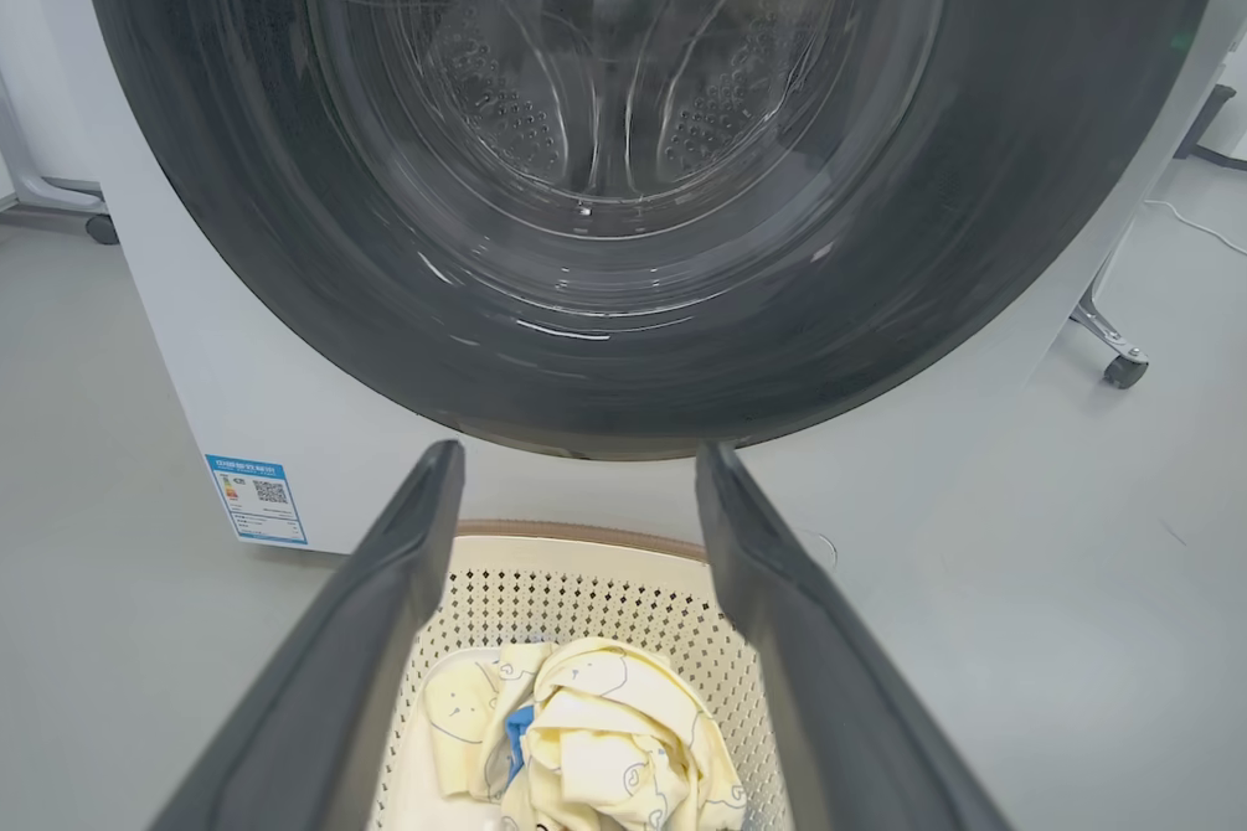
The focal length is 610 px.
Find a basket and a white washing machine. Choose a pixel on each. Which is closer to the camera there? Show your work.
Basket: at (552, 581), depth ≈ 46.4 cm
White washing machine: at (580, 202), depth ≈ 37.5 cm
Comparison: 37.5 < 46.4
Closer to the camera: white washing machine
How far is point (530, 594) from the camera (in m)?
0.471
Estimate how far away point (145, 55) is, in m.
0.275
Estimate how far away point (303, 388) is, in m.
0.422
